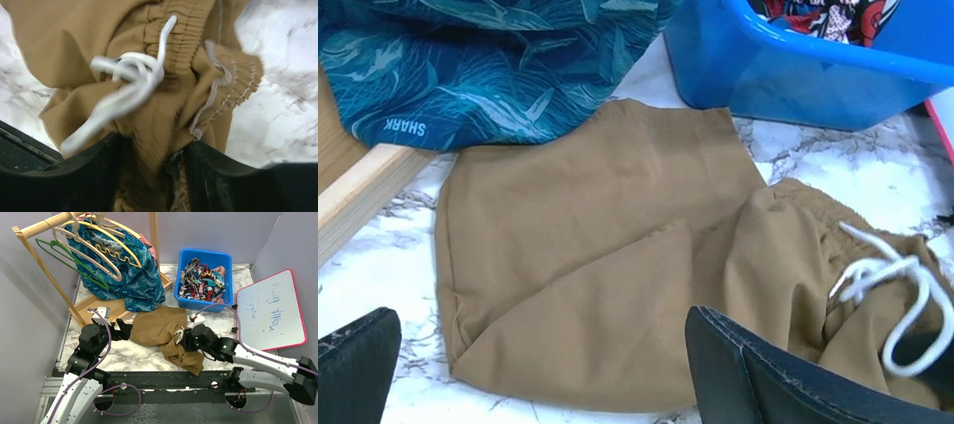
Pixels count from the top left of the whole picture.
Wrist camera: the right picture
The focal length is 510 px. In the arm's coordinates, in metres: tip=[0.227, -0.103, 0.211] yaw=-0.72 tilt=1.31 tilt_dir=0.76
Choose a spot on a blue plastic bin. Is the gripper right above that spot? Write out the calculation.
Blue plastic bin: pixel (816, 81)
Going straight down, the gripper lands at: (458, 408)
Error right in the picture ≈ 0.280 m
Error up in the picture ≈ 0.277 m
Picture right, in the arm's axes = (cos(yaw), sin(yaw)) = (cos(-0.72), sin(-0.72)) = (0.752, -0.659)
Picture up, in the arm's axes = (-sin(yaw), cos(yaw)) = (0.659, 0.752)
Move = error right × picture right + error up × picture up = 0.280 × (0.752, -0.659) + 0.277 × (0.659, 0.752) = (0.393, 0.024) m
New position = tip + move = (0.227, -0.103) + (0.393, 0.024) = (0.620, -0.079) m
Length of the move = √(0.393² + 0.024²) = 0.394 m
Lined up (within 0.02 m)? 0.394 ≥ 0.02, so no
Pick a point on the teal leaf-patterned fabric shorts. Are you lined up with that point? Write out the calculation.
Teal leaf-patterned fabric shorts: pixel (480, 52)
Going straight down, the gripper lands at: (458, 408)
Error right in the picture ≈ -0.013 m, after correcting for the viewing angle (in raw pixels, the point is right of the landing spot)
Error up in the picture ≈ 0.230 m
Picture right, in the arm's axes = (cos(yaw), sin(yaw)) = (cos(-0.72), sin(-0.72)) = (0.752, -0.659)
Picture up, in the arm's axes = (-sin(yaw), cos(yaw)) = (0.659, 0.752)
Move = error right × picture right + error up × picture up = -0.013 × (0.752, -0.659) + 0.230 × (0.659, 0.752) = (0.142, 0.182) m
New position = tip + move = (0.227, -0.103) + (0.142, 0.182) = (0.369, 0.079) m
Length of the move = √(0.142² + 0.182²) = 0.231 m
Lined up (within 0.02 m)? 0.231 ≥ 0.02, so no
